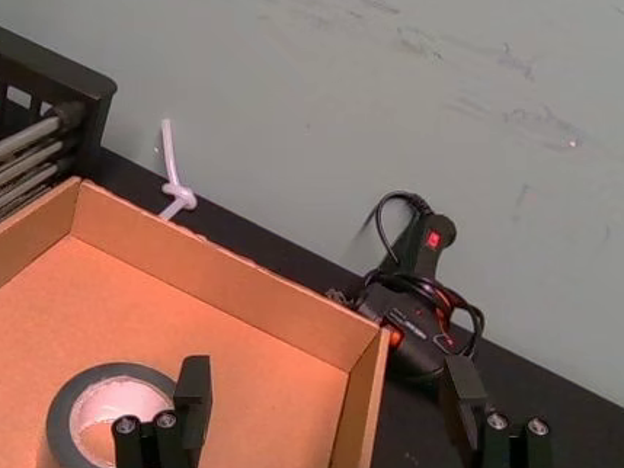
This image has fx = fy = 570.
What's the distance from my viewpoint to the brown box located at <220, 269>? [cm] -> about 32.8cm
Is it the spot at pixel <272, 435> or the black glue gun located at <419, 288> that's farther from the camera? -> the black glue gun located at <419, 288>
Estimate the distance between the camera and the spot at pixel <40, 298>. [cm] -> about 29.5cm
